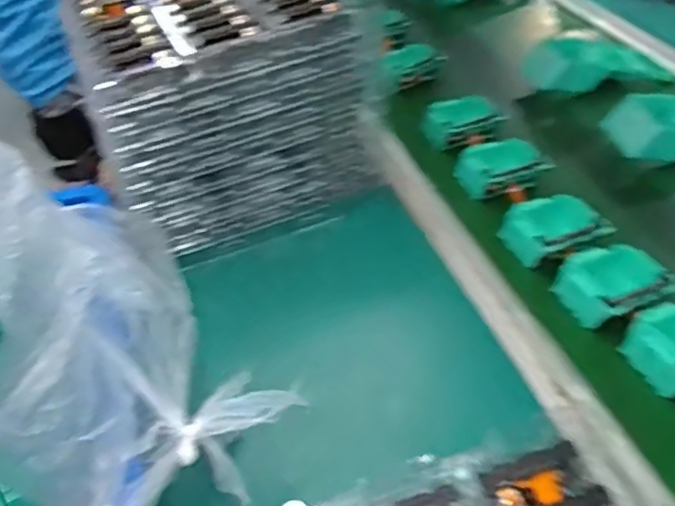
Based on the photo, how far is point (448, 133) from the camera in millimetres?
796

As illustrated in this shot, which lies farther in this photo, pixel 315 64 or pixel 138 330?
pixel 315 64

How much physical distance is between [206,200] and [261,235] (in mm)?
72

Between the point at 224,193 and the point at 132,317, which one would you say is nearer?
the point at 132,317

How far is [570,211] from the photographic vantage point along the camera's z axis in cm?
64.7

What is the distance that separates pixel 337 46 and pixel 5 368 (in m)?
0.404

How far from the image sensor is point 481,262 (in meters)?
0.678

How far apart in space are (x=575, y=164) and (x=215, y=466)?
22.56 inches

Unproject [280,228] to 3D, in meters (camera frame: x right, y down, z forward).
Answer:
(-0.060, -0.026, 0.697)

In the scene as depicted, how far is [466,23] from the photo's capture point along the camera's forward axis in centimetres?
120.7

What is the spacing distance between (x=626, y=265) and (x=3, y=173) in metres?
0.498

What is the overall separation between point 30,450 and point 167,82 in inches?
12.88

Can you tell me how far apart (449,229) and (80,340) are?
39.7 cm

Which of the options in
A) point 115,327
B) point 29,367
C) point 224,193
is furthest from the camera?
point 224,193

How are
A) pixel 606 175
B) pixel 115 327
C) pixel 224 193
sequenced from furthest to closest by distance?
1. pixel 606 175
2. pixel 224 193
3. pixel 115 327

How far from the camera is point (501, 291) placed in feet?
2.155

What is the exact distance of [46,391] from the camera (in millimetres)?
402

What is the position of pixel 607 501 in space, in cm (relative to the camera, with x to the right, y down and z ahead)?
(16.0, 14.7, 39.5)

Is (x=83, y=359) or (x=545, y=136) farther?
(x=545, y=136)

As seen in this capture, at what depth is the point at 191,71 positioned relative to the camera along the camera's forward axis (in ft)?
1.932

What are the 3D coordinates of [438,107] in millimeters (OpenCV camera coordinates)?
(124, -179, 821)

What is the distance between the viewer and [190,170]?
24.74 inches

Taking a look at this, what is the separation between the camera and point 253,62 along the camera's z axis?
23.70 inches
